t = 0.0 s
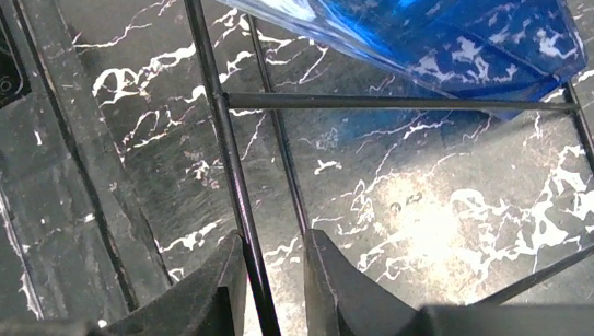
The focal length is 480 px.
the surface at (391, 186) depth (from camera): 32.4 centimeters
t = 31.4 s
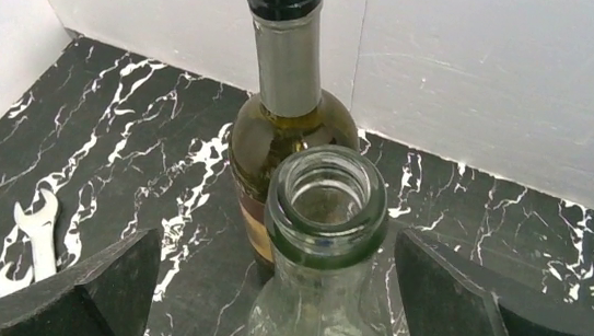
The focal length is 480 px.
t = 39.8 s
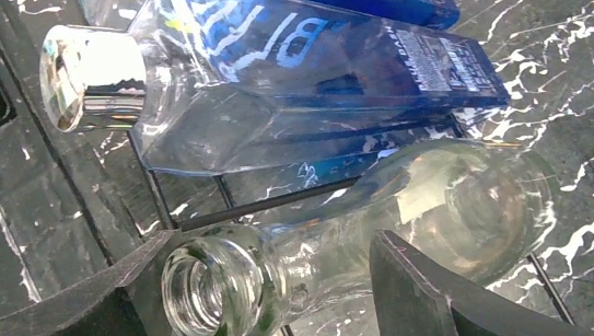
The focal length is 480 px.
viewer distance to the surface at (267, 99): 16.8 centimeters
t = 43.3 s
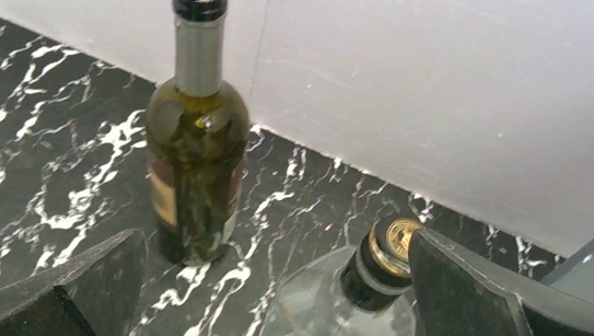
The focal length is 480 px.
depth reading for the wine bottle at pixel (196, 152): 31.1 centimeters
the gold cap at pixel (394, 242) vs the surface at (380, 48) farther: the surface at (380, 48)
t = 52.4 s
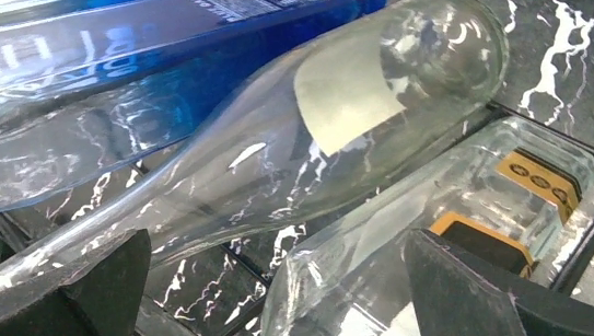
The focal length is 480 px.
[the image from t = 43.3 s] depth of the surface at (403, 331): 26.4 centimeters
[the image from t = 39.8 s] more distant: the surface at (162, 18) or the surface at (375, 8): the surface at (375, 8)
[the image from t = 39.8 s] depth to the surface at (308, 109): 18.6 centimeters
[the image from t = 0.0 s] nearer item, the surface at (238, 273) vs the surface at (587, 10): the surface at (238, 273)
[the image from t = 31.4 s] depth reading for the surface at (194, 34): 50.5 centimeters
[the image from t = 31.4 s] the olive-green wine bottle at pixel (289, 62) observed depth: 19.7 centimeters
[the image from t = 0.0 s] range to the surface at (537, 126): 32.0 centimeters
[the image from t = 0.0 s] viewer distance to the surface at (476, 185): 31.8 centimeters
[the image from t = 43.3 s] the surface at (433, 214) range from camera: 54.8 centimeters
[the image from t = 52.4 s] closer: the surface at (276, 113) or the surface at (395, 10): the surface at (276, 113)
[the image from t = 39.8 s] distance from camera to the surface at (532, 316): 7.8 centimeters
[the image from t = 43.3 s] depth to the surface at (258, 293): 45.8 centimeters
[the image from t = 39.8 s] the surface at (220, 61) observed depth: 15.7 centimeters
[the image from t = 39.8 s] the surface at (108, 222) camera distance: 40.1 centimeters
